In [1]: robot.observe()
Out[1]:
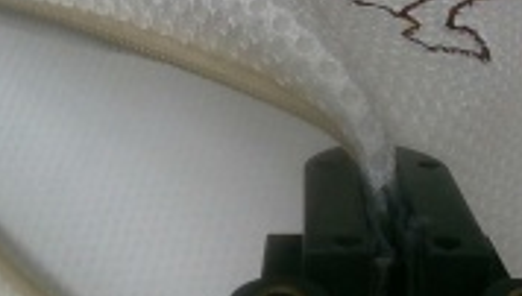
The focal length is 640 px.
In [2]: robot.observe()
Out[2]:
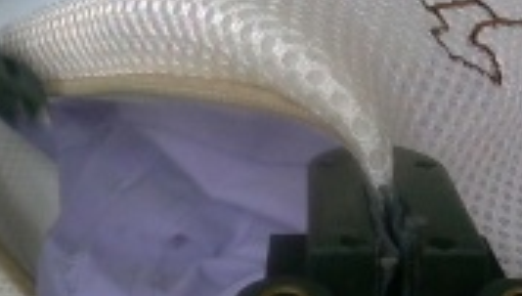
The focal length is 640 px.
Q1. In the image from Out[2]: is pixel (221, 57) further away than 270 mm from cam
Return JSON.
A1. {"answer": false}

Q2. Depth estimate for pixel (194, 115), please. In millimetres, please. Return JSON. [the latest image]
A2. {"answer_mm": 169}

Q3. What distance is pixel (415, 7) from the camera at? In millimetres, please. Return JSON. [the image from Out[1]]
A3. {"answer_mm": 209}

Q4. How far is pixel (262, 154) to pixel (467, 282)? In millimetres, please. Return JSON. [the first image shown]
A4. {"answer_mm": 117}

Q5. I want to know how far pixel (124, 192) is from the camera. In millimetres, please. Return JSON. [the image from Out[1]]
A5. {"answer_mm": 195}

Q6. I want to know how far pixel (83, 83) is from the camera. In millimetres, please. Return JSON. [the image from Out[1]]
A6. {"answer_mm": 203}

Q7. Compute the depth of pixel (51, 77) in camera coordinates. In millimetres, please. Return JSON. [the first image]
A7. {"answer_mm": 204}

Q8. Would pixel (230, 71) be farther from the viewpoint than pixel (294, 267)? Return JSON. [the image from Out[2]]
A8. {"answer": true}

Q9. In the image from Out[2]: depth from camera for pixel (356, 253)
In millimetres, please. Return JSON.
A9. {"answer_mm": 77}

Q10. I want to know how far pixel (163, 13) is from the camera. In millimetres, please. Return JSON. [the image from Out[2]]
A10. {"answer_mm": 140}

